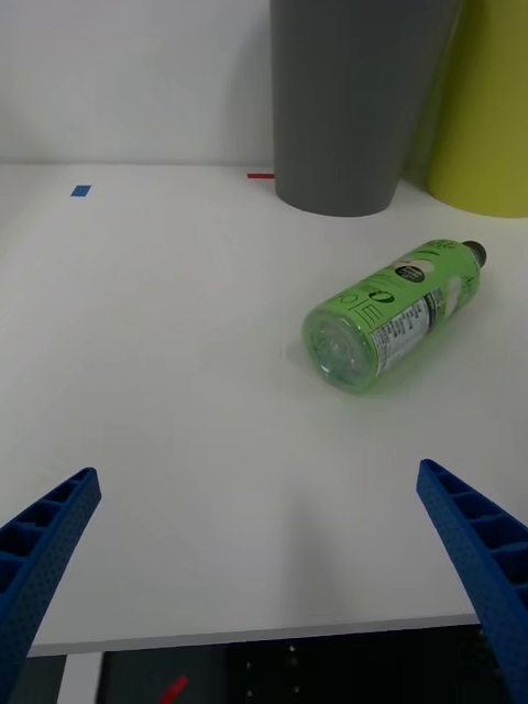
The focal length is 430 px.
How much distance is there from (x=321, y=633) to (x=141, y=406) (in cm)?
17.1

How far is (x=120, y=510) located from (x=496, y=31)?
55.5 cm

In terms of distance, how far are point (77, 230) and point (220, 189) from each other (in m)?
0.196

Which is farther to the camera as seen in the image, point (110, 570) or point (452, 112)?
point (452, 112)

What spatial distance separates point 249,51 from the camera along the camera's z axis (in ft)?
1.791

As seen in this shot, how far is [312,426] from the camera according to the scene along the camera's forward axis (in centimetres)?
28.4

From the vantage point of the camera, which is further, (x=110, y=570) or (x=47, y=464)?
(x=47, y=464)

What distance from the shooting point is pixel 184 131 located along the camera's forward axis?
602 mm

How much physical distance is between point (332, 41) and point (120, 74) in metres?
0.298

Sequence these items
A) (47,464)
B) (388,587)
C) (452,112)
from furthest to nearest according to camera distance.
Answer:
(452,112) → (47,464) → (388,587)

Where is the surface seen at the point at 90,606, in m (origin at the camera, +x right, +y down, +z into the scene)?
(-0.080, 0.118, 0.201)

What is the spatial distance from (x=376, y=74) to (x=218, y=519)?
0.425 metres

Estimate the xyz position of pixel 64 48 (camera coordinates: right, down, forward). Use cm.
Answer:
(-24.6, -37.9, 53.1)

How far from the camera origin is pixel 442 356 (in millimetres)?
338

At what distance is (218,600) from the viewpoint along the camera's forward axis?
204 mm

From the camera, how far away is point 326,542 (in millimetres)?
226

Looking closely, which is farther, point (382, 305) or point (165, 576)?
point (382, 305)

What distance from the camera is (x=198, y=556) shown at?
0.219 metres

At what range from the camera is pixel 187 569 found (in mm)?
214

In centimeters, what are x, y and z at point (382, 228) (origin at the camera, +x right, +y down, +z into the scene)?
(13.9, -14.7, 50.3)

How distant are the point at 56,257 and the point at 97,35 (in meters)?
0.309

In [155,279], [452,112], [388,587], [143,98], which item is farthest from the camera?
[143,98]

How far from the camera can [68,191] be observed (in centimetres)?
55.0
